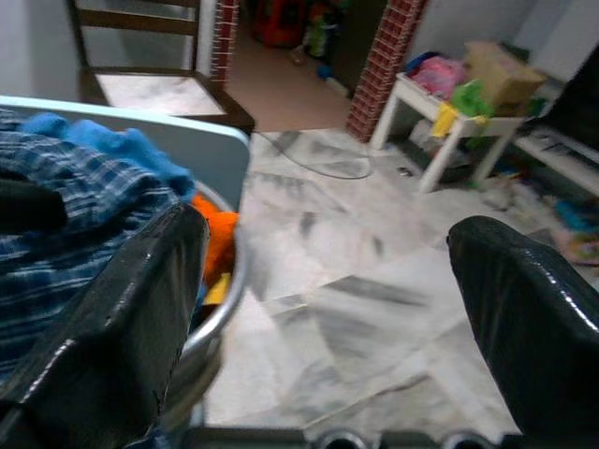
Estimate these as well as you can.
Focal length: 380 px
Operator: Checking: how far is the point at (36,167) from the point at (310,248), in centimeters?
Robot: 107.9 cm
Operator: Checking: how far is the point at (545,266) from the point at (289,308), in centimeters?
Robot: 106.5 cm
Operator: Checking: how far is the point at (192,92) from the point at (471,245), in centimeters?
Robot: 110.1 cm
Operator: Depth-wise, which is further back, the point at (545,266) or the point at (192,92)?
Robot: the point at (192,92)
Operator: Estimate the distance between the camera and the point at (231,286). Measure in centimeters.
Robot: 39.0 cm
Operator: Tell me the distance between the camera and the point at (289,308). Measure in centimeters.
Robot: 110.4 cm
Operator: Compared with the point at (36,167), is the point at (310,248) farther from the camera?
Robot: yes
